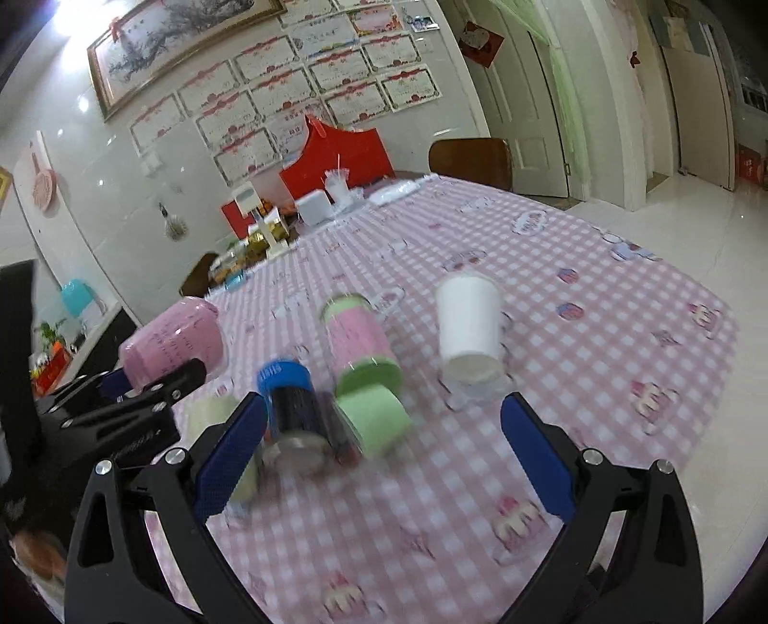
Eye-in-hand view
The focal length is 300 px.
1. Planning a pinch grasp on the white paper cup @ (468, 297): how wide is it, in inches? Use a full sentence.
To grasp the white paper cup @ (468, 297), the gripper must open about 2.2 inches.
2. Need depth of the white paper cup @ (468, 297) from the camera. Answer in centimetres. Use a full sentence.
From where the picture was taken, the white paper cup @ (468, 297) is about 26.5 centimetres away.
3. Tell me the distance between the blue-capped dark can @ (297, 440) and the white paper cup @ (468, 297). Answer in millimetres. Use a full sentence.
A string stretched from the blue-capped dark can @ (297, 440) to the white paper cup @ (468, 297) would measure 196 millimetres.
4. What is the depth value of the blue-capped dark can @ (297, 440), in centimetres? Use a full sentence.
The blue-capped dark can @ (297, 440) is at a depth of 22.1 centimetres.
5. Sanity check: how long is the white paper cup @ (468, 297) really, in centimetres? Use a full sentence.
At full length, the white paper cup @ (468, 297) measures close to 10.6 centimetres.
